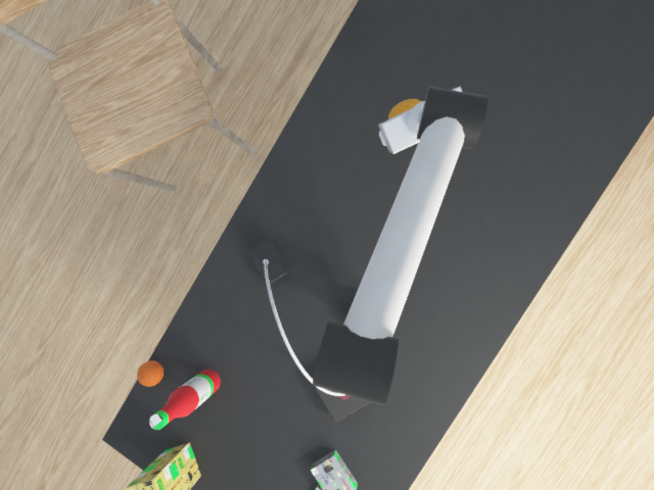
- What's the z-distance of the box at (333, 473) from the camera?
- Its depth is about 91.2cm.
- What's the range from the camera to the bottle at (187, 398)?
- Estimated at 83.2cm.
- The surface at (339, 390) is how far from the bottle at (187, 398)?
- Roughly 58.4cm.
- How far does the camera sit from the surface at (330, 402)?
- The camera is 90.5cm from the surface at (330, 402).
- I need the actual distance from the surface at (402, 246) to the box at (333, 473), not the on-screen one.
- I'd say 73.4cm.
